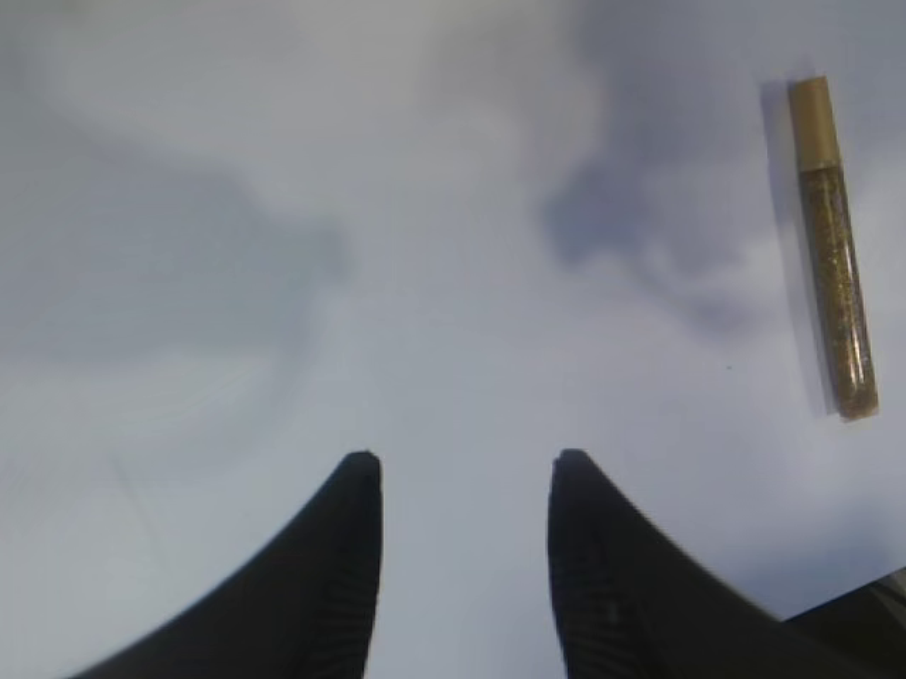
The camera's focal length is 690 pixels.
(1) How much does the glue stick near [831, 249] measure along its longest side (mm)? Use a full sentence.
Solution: The longest side of the glue stick near [831, 249] is approximately 127 millimeters.
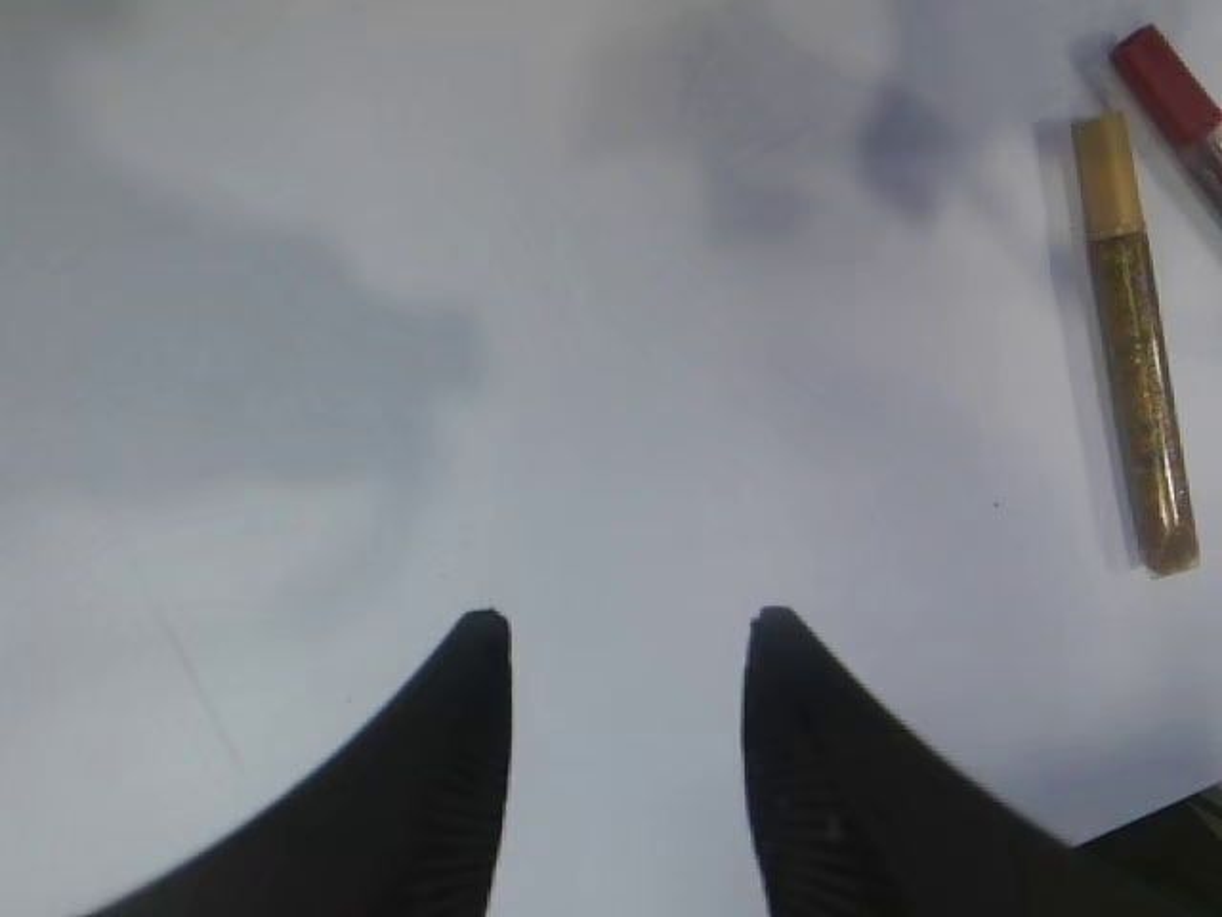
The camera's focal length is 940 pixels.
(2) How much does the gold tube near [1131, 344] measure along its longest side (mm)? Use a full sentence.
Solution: The longest side of the gold tube near [1131, 344] is approximately 127 millimeters.
